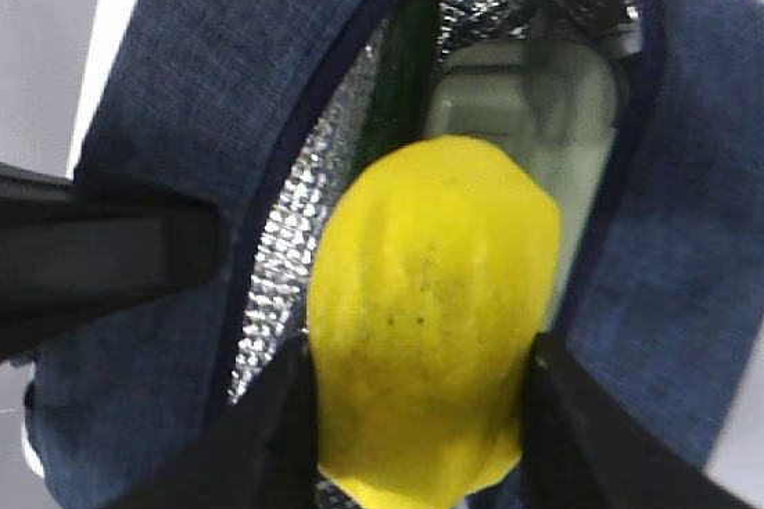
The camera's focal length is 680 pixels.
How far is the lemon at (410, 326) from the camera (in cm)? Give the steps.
Real span ≈ 3.7 cm
Edge pixels: (306, 305), (529, 350)
Apparent span = √((529 − 306)² + (350 − 305)²) = 227 px
Distance from the camera = focal length × real span ÷ apparent span = 680 × 3.7 ÷ 227 = 11.1 cm
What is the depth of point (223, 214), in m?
0.176
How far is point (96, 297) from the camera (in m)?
0.161
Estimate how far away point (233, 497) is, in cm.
7.2
